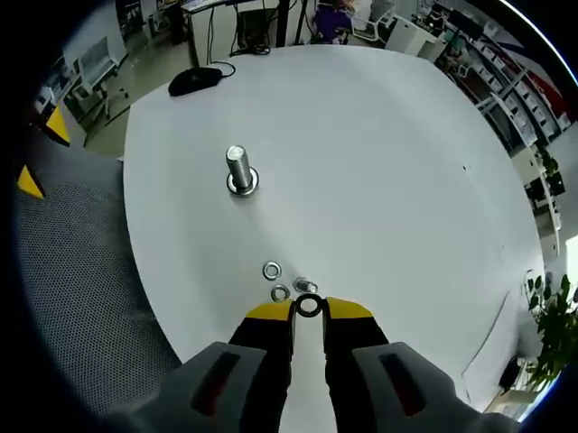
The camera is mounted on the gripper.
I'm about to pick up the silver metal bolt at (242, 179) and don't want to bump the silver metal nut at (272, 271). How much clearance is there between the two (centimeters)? 7.2 cm
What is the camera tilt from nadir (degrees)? 18°
